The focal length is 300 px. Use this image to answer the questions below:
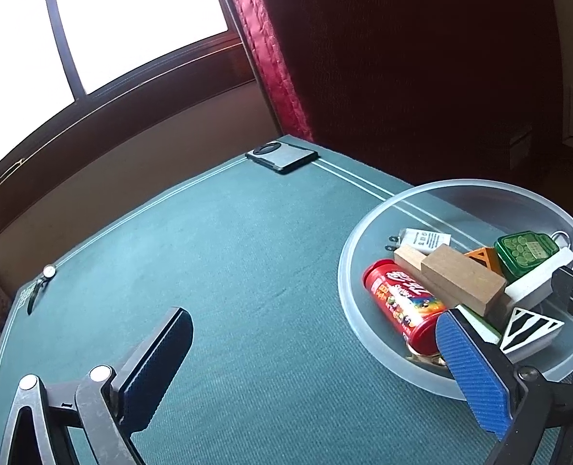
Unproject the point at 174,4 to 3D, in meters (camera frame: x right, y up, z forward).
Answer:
(-0.340, 0.644, 0.626)

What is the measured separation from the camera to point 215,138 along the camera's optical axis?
0.718 metres

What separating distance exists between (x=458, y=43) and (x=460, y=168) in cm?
36.7

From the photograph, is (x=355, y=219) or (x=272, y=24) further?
(x=272, y=24)

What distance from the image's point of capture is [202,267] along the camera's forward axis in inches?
13.09

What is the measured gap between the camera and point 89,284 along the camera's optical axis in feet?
1.262

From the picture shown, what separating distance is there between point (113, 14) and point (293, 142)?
0.667 metres

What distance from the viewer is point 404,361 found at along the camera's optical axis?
14.7 centimetres

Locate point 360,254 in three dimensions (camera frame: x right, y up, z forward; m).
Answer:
(0.060, -0.018, 0.239)

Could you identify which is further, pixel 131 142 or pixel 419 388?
pixel 131 142

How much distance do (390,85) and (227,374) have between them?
607mm

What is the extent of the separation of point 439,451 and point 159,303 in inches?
11.63

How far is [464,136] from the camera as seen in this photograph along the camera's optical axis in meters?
0.702

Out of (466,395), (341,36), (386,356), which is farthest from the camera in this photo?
(341,36)

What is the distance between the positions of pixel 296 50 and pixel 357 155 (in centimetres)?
24.9

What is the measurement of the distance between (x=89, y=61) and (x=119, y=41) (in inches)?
4.02

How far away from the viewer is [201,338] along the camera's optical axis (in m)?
0.249

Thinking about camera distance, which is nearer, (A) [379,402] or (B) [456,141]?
(A) [379,402]

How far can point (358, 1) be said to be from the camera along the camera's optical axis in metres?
0.449

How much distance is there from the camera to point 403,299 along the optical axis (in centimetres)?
17.0

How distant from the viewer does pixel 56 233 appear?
2.093 ft

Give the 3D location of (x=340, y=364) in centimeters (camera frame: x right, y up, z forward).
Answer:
(3.6, -9.4, 19.5)

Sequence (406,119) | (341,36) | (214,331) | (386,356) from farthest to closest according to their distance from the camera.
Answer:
(406,119), (341,36), (214,331), (386,356)
